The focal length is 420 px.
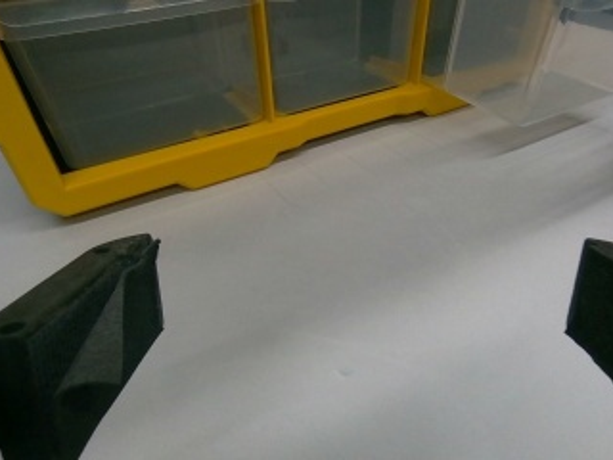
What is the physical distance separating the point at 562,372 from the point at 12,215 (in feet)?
0.918

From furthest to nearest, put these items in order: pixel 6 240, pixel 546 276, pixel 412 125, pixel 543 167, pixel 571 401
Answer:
pixel 412 125 → pixel 543 167 → pixel 6 240 → pixel 546 276 → pixel 571 401

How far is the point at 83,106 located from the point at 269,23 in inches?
4.16

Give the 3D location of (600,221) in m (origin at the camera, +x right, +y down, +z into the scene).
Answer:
(0.160, -0.005, 0.219)

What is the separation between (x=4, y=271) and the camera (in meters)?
0.201

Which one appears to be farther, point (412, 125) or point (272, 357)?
point (412, 125)

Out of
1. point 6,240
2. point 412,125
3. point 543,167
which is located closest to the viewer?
point 6,240

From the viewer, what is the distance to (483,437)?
132 millimetres

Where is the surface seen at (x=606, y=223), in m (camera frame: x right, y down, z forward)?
(0.163, -0.004, 0.218)

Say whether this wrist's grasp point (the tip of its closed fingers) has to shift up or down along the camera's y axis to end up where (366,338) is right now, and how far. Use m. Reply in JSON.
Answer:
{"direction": "down", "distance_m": 0.036}

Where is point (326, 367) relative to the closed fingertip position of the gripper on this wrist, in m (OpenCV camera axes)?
(-0.006, 0.044, 0.043)

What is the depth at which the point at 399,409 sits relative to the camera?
5.57 inches

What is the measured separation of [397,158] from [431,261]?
0.101 meters

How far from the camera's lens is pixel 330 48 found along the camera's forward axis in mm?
260

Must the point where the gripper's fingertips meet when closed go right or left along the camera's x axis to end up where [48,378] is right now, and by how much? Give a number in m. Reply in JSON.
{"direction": "left", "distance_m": 0.050}

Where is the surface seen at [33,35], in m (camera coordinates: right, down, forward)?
(-0.113, -0.081, 0.175)

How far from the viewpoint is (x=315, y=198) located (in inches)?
9.58

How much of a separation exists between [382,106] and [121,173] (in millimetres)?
177

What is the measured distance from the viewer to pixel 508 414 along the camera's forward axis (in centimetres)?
13.8

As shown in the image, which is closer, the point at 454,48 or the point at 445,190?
the point at 445,190

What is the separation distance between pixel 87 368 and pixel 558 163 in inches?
11.49

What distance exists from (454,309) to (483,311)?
0.040ft

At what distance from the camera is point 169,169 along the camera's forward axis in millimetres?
235

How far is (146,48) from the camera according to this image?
20.6cm

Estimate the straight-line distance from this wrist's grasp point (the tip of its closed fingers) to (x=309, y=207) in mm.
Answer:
125

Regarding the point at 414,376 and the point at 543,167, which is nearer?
the point at 414,376

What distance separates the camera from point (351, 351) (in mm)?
160
